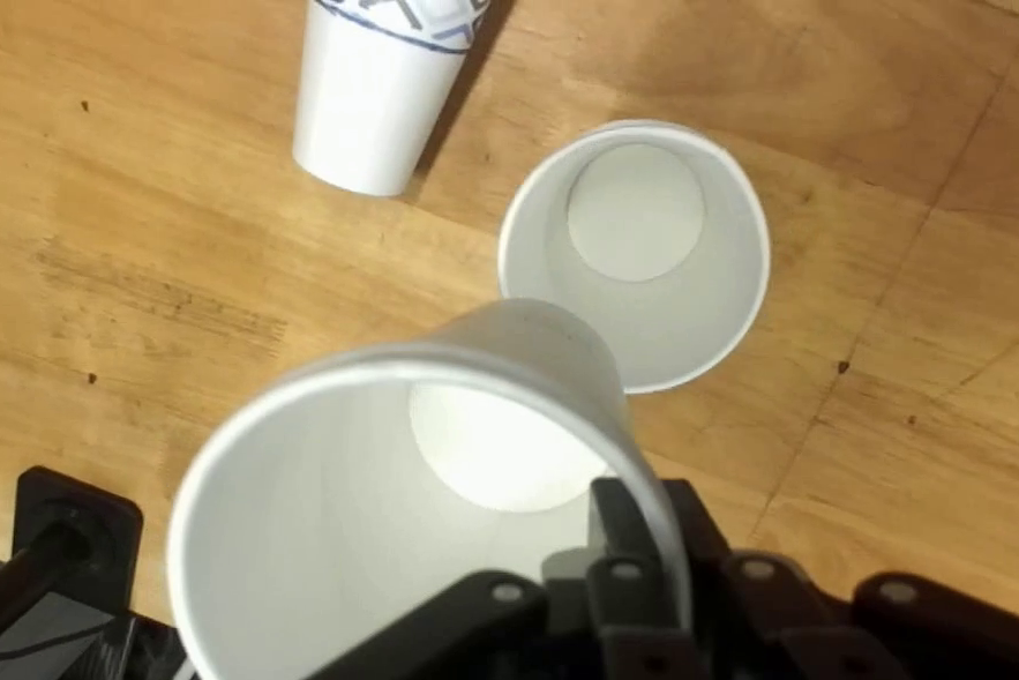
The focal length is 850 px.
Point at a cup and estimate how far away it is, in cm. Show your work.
Position in the image: (387, 47)
Opposite edges: (300, 83), (445, 99)
Span in the image = √((445 − 300)² + (99 − 83)²) = 146 px
Actual span ≈ 5.8 cm
Distance = focal length × actual span / span in the image = 850 × 5.8 / 146 = 33.8 cm
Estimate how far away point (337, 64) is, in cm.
32.5
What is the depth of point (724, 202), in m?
0.312
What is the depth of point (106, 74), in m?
0.405
